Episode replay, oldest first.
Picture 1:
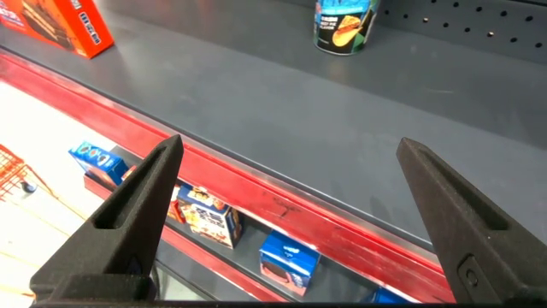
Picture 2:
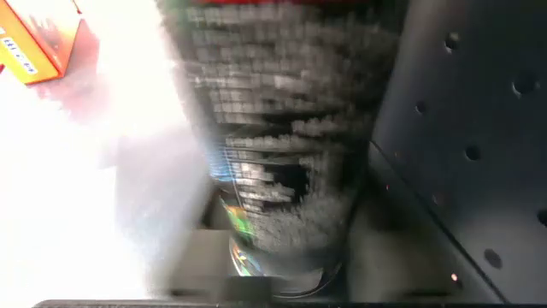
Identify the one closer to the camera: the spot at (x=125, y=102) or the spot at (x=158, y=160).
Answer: The spot at (x=158, y=160), I think.
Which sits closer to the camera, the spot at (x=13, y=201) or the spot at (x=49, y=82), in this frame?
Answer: Should be the spot at (x=13, y=201).
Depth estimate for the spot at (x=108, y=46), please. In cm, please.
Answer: Roughly 32.7 centimeters.
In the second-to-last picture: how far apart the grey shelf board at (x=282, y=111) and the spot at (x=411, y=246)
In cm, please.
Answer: They're about 15.7 centimeters apart.
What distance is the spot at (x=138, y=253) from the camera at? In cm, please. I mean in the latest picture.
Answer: Approximately 16.3 centimeters.
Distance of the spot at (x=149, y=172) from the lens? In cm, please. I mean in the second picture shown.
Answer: 20.1 centimeters, roughly.
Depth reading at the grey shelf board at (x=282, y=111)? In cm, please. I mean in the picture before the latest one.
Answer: Approximately 27.4 centimeters.
